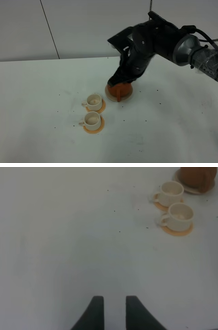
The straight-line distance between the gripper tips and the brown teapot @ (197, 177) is 12 inches.
